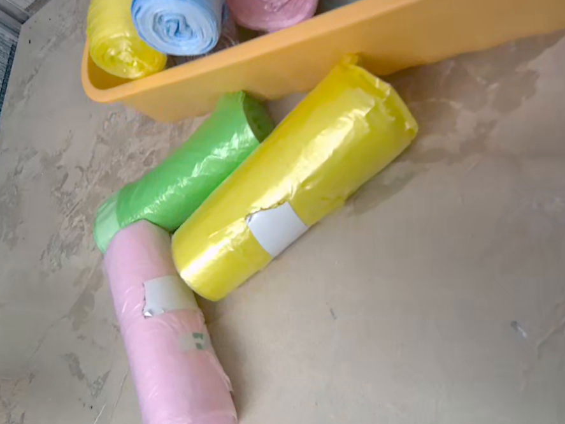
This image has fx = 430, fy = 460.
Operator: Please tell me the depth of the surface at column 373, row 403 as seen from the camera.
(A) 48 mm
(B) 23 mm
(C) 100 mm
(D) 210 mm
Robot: D
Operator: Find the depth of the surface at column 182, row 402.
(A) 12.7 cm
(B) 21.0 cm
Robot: B
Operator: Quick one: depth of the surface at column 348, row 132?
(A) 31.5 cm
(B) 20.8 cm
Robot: B
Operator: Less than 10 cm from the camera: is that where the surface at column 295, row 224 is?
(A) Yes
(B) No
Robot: B
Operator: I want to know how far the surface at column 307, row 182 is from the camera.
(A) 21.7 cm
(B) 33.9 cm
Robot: A
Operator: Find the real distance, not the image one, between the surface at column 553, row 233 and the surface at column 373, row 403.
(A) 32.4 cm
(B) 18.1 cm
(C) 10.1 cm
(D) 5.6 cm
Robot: C
